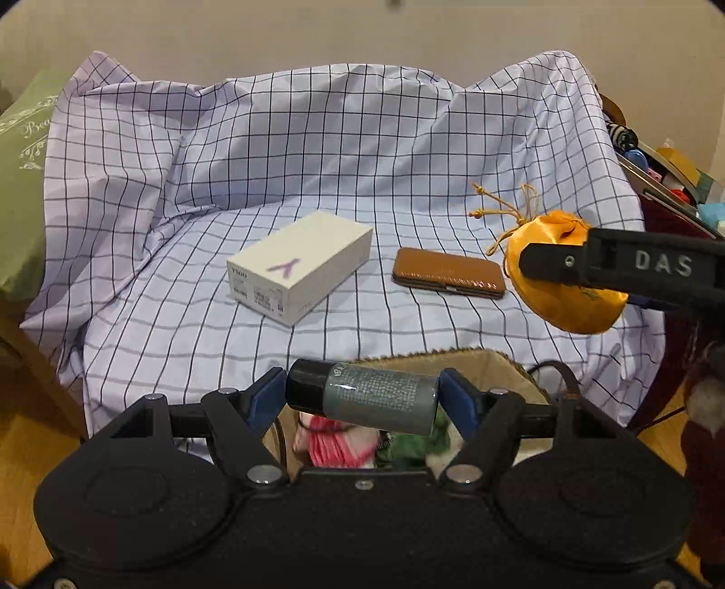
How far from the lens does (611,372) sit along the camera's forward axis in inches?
13.84

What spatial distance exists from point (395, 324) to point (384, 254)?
16.5cm

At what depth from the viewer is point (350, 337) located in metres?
0.348

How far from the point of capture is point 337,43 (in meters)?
0.514

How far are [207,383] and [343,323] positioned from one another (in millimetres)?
157

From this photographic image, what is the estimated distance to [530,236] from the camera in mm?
169

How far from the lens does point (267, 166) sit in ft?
1.860

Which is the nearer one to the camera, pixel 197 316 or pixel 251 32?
pixel 197 316

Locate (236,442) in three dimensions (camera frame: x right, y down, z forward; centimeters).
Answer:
(-3.0, 3.5, 7.0)

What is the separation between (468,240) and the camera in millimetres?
572

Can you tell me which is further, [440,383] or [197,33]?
[197,33]

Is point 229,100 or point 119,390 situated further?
point 229,100

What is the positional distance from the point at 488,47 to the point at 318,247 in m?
0.578

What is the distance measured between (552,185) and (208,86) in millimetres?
669

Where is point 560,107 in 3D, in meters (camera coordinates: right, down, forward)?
(0.410, -0.392, 0.539)

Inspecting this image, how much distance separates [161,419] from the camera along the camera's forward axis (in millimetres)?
76

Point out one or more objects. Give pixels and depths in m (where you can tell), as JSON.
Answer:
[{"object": "green cushion", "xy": [22, 181]}, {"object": "cluttered shelf", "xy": [671, 181]}, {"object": "black cap", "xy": [308, 386], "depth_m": 0.136}, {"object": "white box", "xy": [302, 265], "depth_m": 0.361}, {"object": "woven basket", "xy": [493, 362], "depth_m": 0.326}, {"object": "checked cloth", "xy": [316, 149], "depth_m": 0.590}]

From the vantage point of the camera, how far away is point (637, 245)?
0.288 feet
